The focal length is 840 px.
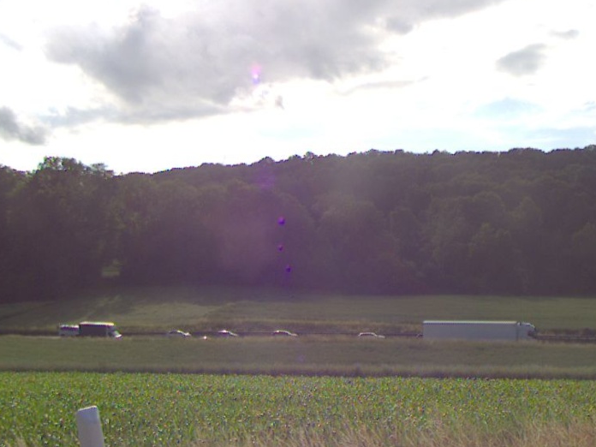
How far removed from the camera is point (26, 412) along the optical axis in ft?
67.7

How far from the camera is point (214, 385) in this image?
3454 centimetres

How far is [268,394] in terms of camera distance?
2930cm

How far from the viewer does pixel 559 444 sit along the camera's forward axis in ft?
28.4

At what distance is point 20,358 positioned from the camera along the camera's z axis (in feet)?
204

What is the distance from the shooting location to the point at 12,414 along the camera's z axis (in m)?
19.0

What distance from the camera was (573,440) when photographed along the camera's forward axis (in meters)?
7.40
